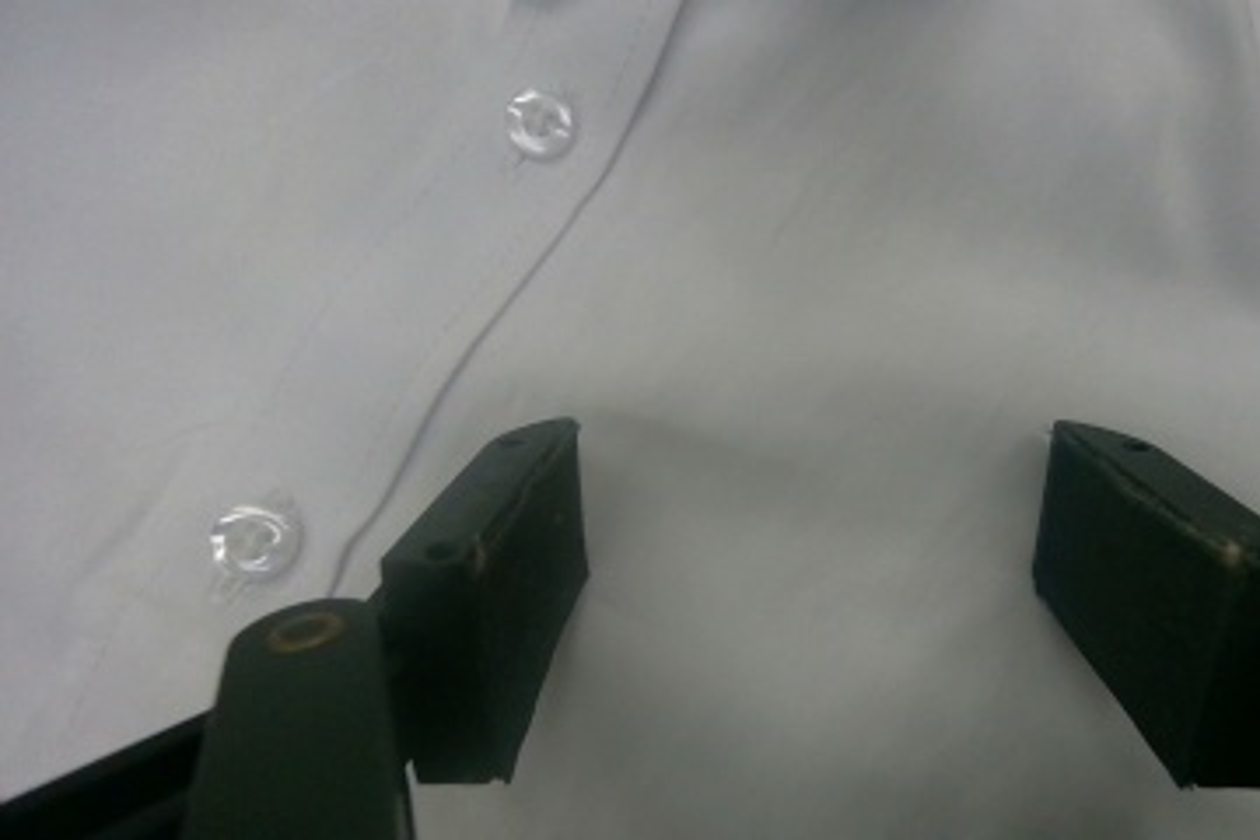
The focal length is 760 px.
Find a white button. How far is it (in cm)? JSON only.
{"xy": [537, 113], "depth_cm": 12.5}
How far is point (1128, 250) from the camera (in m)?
0.118
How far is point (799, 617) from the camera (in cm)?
10.6
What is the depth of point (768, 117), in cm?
12.5
